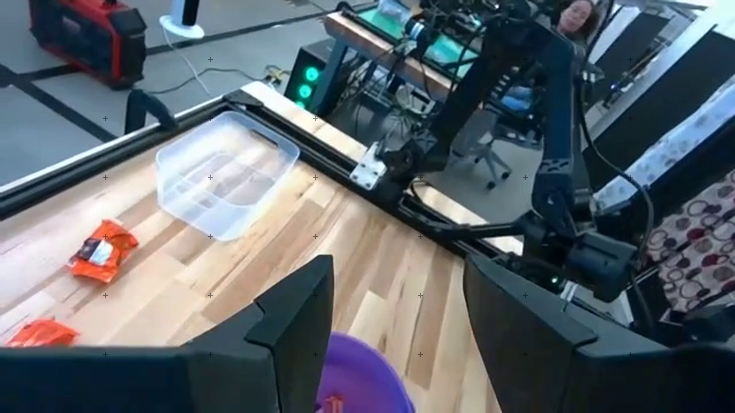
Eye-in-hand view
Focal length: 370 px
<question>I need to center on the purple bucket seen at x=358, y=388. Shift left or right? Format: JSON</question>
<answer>{"result": "left"}</answer>
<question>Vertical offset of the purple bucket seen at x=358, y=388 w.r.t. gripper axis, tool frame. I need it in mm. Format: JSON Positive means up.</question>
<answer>{"up_mm": -256}</answer>
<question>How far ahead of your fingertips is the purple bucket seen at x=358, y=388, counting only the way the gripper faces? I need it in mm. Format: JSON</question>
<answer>{"result_mm": 208}</answer>
